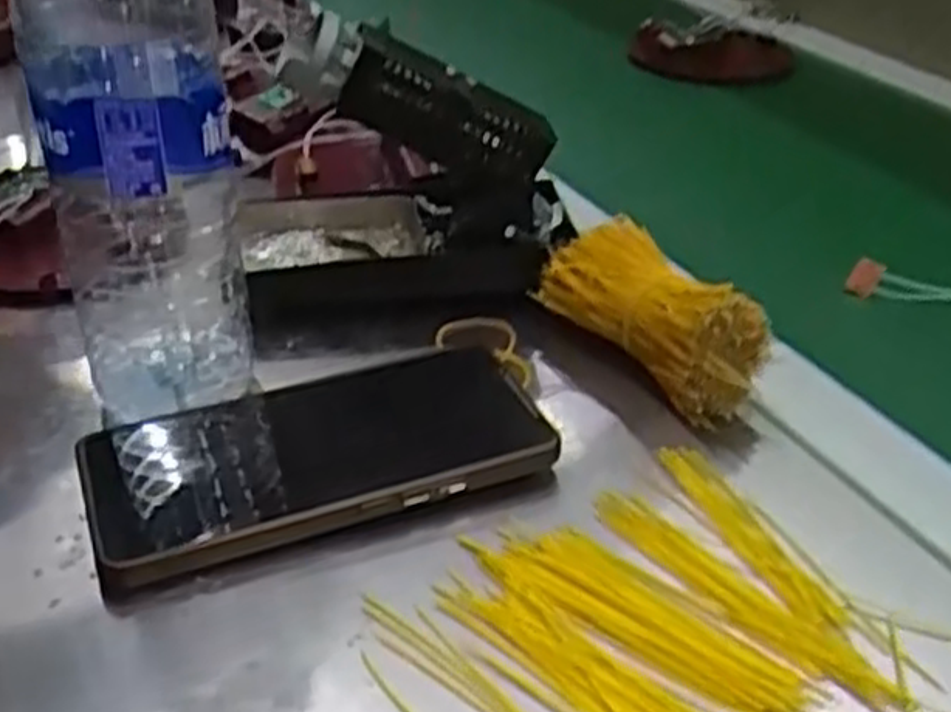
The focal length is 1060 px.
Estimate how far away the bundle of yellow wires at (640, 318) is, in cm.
42.8
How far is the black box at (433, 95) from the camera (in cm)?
44.9
